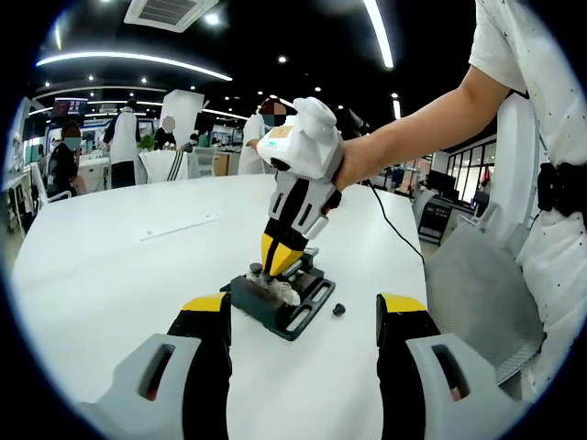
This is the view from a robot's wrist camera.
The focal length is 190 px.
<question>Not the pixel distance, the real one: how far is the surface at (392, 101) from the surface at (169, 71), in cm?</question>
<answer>607.1 centimeters.</answer>
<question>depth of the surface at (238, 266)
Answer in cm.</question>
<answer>34.9 centimeters.</answer>
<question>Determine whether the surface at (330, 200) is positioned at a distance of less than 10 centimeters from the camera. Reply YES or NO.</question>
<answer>NO.</answer>
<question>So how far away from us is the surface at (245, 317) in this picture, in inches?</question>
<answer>9.2 inches.</answer>
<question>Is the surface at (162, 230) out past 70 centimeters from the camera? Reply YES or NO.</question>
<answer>NO.</answer>
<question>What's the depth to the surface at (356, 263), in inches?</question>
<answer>16.9 inches.</answer>
